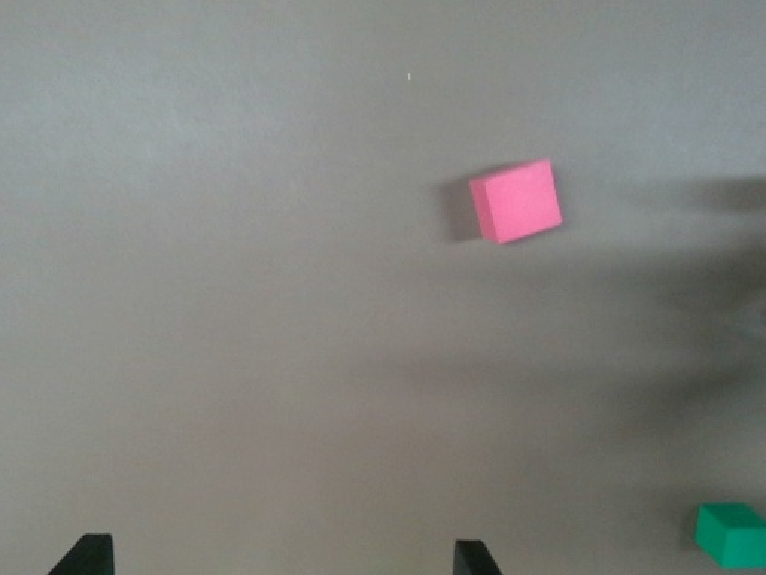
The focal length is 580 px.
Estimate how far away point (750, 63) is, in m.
0.532
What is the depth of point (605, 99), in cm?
54.5
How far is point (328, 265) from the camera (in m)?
0.599
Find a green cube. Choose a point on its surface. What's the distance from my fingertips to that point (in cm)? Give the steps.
Where the fingertips would meet: at (284, 571), depth ~ 16.4 cm
Green cube: at (735, 534), depth ~ 61.6 cm
Forward = object depth - fingertip depth = 61.6 - 16.4 = 45.2 cm
Right of the fingertips ~ 45.7 cm
Down from the fingertips ~ 13.2 cm
Straight-line distance = sqrt(forward**2 + right**2 + down**2) = sqrt(45.2**2 + 45.7**2 + 13.2**2) = 65.6 cm
